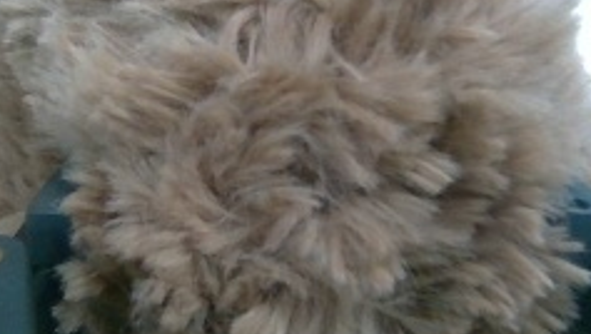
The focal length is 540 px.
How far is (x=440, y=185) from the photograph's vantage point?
0.222 ft

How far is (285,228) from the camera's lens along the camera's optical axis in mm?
66

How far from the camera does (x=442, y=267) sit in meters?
0.071

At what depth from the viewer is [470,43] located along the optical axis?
6.8cm

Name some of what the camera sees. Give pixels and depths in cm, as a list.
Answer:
- bear (307, 110): 6.5 cm

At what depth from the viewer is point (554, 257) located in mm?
75

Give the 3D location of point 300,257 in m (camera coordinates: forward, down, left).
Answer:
(0.066, 0.011, 0.000)

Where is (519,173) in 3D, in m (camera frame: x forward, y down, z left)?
(0.070, 0.001, -0.028)

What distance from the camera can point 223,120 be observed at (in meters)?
0.065

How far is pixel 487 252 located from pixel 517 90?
0.068 feet

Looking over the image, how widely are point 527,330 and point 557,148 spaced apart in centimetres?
2.4

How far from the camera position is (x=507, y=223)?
0.071 m

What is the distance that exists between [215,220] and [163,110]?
0.049 feet

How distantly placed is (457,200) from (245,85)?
30mm

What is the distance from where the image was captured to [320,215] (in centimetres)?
6.7
